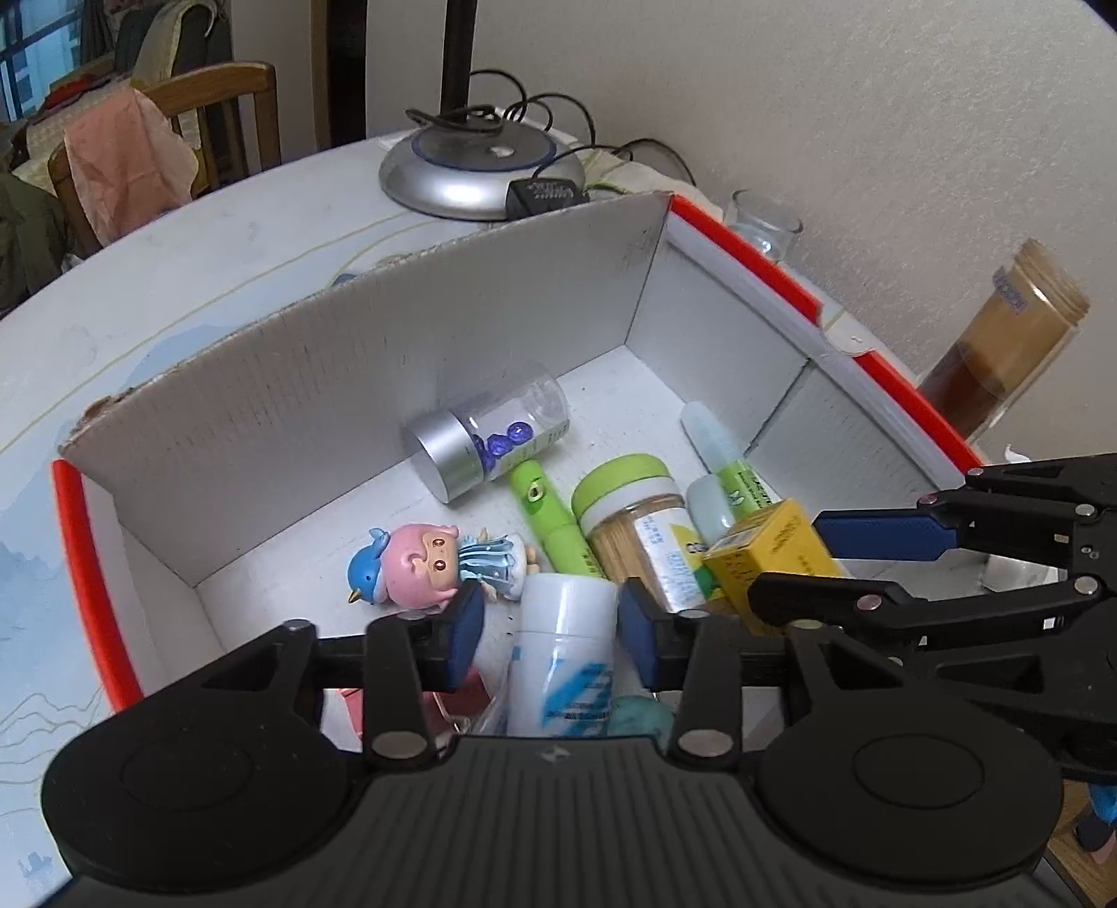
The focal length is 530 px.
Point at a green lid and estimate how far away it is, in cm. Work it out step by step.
Pixel: (630, 468)
Opposite edges: (571, 501), (659, 459)
Apparent size = sqrt((659 - 571)**2 + (501 - 459)**2) = 98 px
True size ~ 4.0 cm
Depth = focal length * true size / apparent size = 530 * 4.0 / 98 = 21.6 cm
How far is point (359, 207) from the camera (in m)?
0.363
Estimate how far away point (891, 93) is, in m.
0.289
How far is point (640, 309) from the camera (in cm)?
28.4
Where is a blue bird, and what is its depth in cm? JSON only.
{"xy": [366, 581], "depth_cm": 18.5}
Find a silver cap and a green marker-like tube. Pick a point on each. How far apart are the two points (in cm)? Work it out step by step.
Silver cap: at (440, 445), depth ~ 20.8 cm
Green marker-like tube: at (552, 522), depth ~ 21.5 cm
Gap in the image plane ~ 5.5 cm
Depth gap = 21.5 - 20.8 = 0.7 cm
Total distance = sqrt(gap in the image plane**2 + depth gap**2) = sqrt(5.5**2 + 0.7**2) = 5.5 cm
